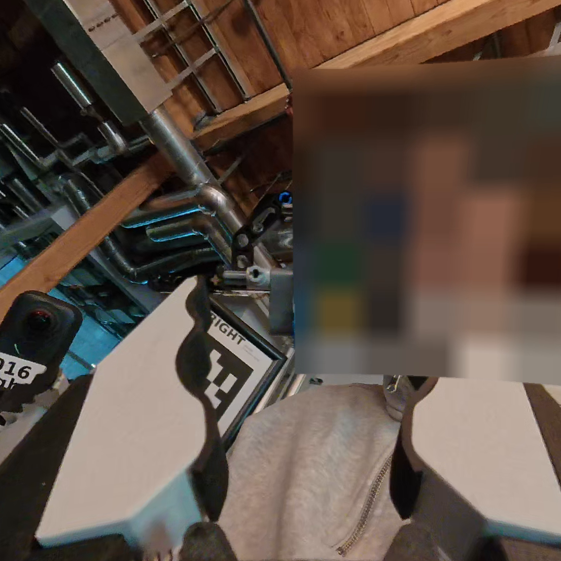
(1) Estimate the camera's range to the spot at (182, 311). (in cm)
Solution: ~11.2 cm
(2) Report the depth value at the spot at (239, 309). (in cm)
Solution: ~312.6 cm
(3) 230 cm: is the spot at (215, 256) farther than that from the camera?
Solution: Yes
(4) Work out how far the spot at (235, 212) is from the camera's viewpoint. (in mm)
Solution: ~2897 mm
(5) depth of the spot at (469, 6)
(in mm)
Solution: ~1999 mm
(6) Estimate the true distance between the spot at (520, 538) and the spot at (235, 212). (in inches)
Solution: ~114.2 in
